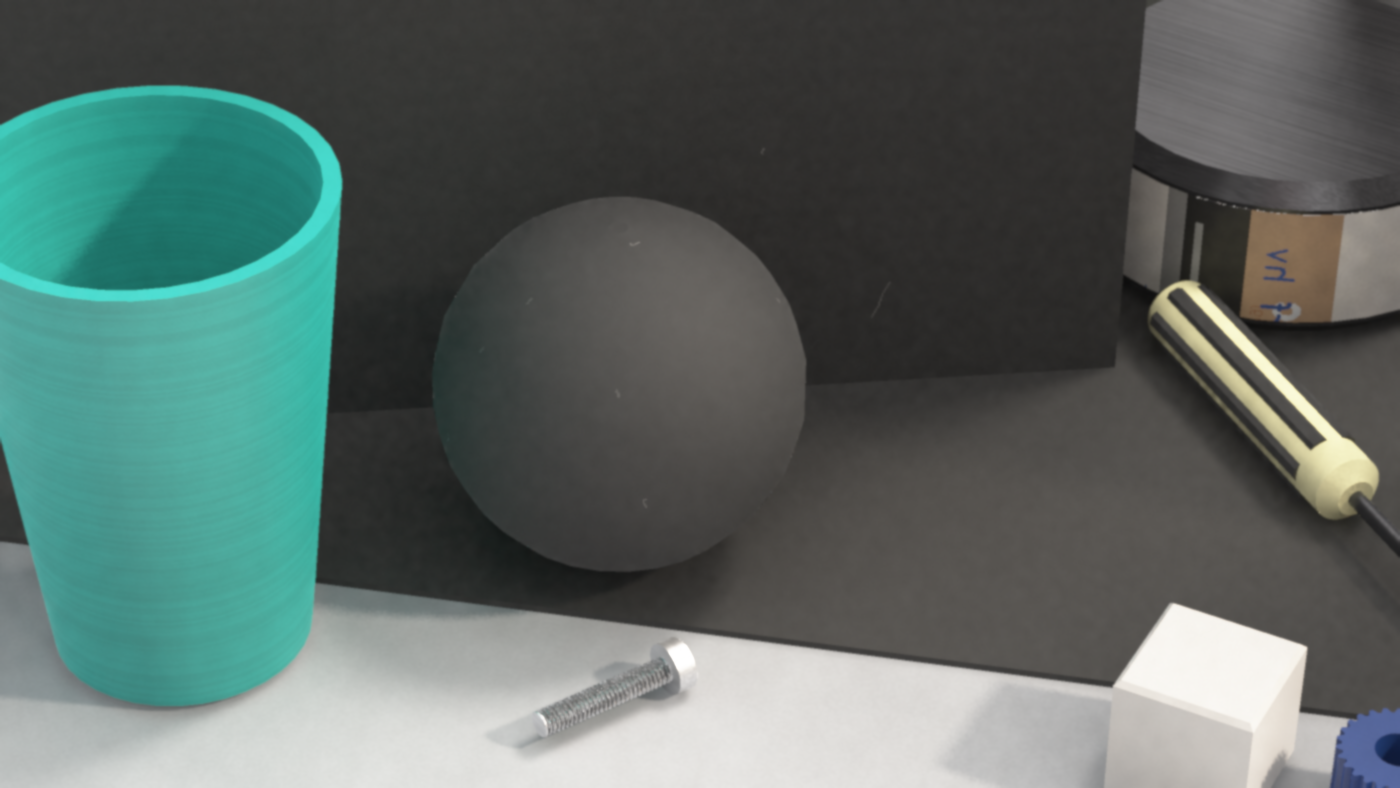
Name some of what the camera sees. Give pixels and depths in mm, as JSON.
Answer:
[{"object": "screwdriver", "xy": [1268, 405], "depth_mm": 702}, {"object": "cup", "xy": [169, 383], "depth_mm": 600}]

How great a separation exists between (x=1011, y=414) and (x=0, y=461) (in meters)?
0.192

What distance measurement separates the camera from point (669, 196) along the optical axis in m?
0.699

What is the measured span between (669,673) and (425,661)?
4.4 cm

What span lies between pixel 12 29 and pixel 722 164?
0.132 metres

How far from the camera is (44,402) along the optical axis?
1.992ft

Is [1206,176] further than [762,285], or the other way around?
[1206,176]

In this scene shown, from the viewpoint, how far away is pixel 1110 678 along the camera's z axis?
657mm

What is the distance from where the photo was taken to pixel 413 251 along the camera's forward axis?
2.295ft

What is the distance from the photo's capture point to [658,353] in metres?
0.638

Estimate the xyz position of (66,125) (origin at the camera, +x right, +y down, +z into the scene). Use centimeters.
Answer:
(-10.7, -4.5, 63.6)

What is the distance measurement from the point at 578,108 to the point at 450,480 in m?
0.074

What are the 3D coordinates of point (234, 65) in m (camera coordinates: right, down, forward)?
(-0.083, -0.059, 0.672)

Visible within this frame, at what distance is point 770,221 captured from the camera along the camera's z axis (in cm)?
70.4

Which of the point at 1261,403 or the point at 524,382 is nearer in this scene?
the point at 524,382

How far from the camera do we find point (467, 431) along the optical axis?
0.651m

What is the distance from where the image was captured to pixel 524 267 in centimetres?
64.9

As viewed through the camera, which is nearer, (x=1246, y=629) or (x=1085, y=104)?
(x=1246, y=629)
